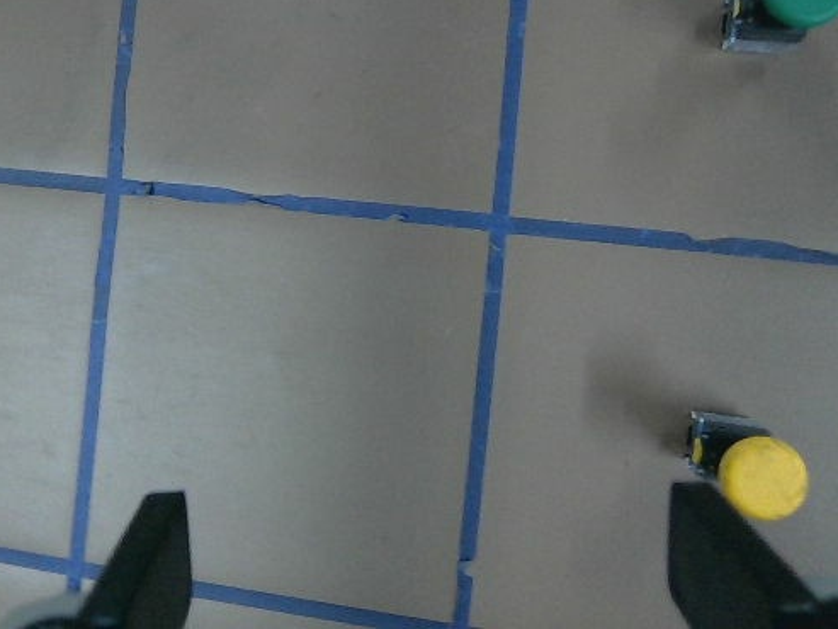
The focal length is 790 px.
Q: lateral offset of the yellow button at pixel <764, 471> from the end effector's fingertips. (Unit: mm) Count right as positive.
=> +174
How far must I push the gripper forward so the fingertips line up with the yellow button at pixel <764, 471>? (Unit: mm)
=> 202
